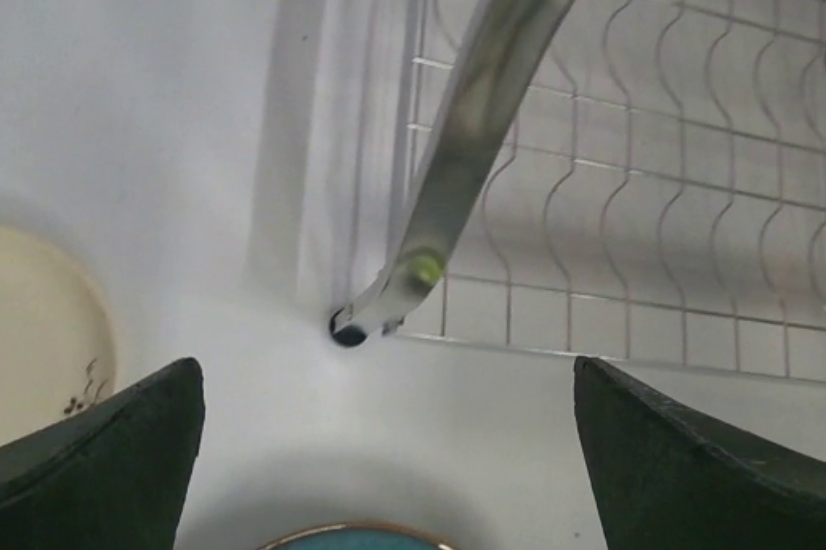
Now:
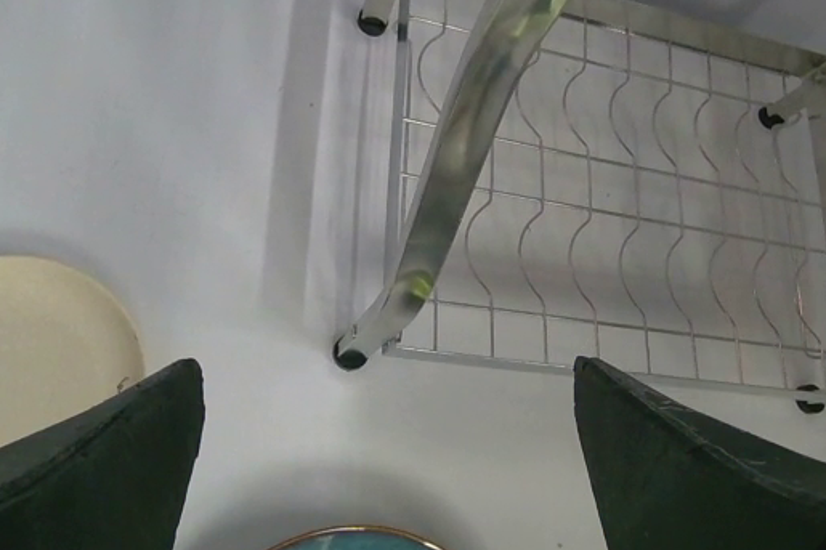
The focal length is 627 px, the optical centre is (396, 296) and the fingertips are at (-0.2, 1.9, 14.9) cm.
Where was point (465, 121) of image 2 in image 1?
[487, 77]
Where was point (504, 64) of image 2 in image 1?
[541, 0]
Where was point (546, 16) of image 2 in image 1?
out of view
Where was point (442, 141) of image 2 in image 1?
[459, 97]
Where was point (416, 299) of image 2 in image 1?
[422, 283]
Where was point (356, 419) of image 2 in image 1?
[356, 403]
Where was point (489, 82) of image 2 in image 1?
[520, 25]
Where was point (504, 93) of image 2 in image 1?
[539, 40]
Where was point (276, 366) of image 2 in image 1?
[266, 343]
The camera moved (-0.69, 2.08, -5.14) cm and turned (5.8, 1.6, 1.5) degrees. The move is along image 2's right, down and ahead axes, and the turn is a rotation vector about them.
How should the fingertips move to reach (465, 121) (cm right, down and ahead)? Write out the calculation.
Same point in image 1: (487, 77)
Lens distortion: small
With the camera's turn undone = (487, 77) rotated by (-5.8, -1.6, -1.5) degrees = (462, 145)
Disparity in y = 145 - 121 = 24 px
Pixels from centre = 145 - 296 = -151 px
Depth = (focal length × move down - pixels from centre × move ahead) / disparity = (627 × 2.08 - (-151) × (-5.14)) / 24 = (1304.16 - 776.14) / 24 = 528.02 / 24 = 22.0 cm
Right of the camera = (x - centre x) × depth / focal length = (465 - 396) × 22.0 / 627 = 2.4 cm
Down from the camera = (y - centre y) × depth / focal length = (121 - 296) × 22.0 / 627 = -6.1 cm
Offset = (right, down, depth) - fingertips = (2.4, -6.1, 22.0) - (-0.2, 1.9, 14.9) = (2.6, -8.0, 7.1) cm
Would the fingertips close on that exact spot? no
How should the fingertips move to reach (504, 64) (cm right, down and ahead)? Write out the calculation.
Same point in image 1: (541, 0)
Lens distortion: small
With the camera's turn undone = (541, 0) rotated by (-5.8, -1.6, -1.5) degrees = (511, 73)
Disparity in y = 73 - 64 = 9 px, too small to triangulate
Estimated depth ≈ 19.7 cm
Right of the camera = (x - centre x) × depth / focal length = (504 - 396) × 19.7 / 627 = 3.4 cm
Down from the camera = (y - centre y) × depth / focal length = (64 - 296) × 19.7 / 627 = -7.3 cm
Offset = (right, down, depth) - fingertips = (3.4, -7.3, 19.7) - (-0.2, 1.9, 14.9) = (3.6, -9.2, 4.8) cm
Would the fingertips close on that exact spot? no
